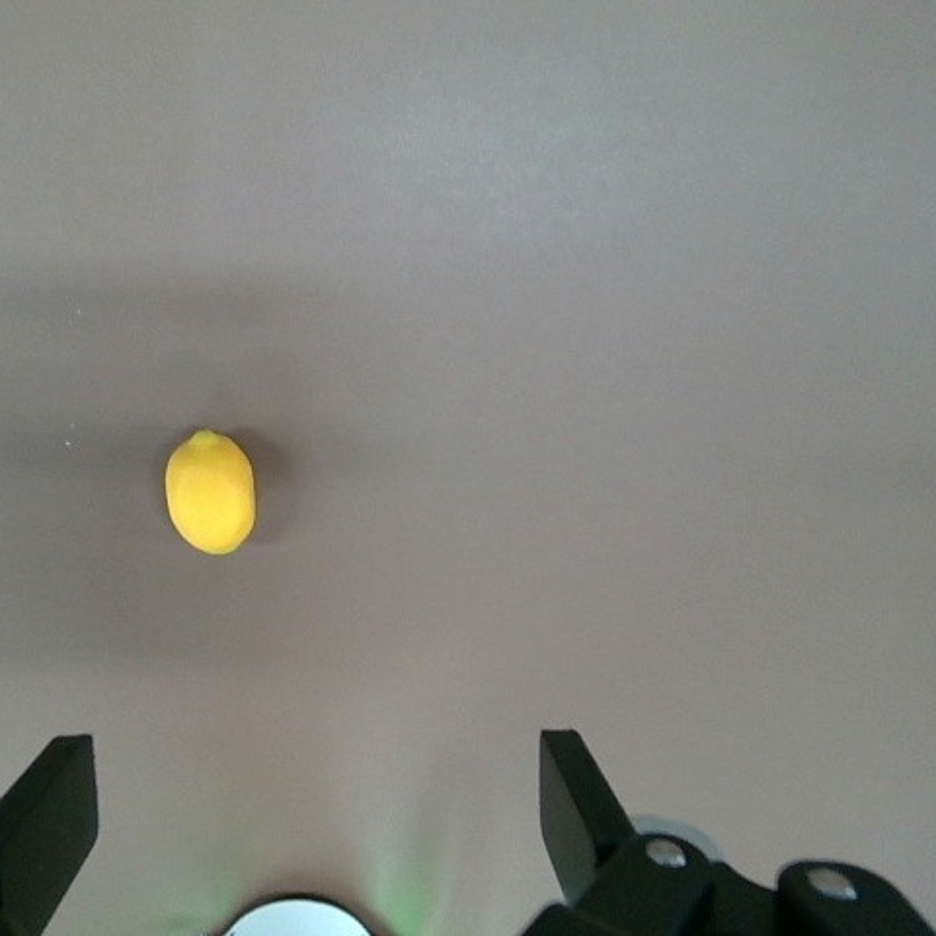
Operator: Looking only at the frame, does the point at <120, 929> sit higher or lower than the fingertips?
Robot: lower
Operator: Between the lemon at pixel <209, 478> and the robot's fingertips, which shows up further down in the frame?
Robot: the robot's fingertips
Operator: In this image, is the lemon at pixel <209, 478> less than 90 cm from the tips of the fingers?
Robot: yes
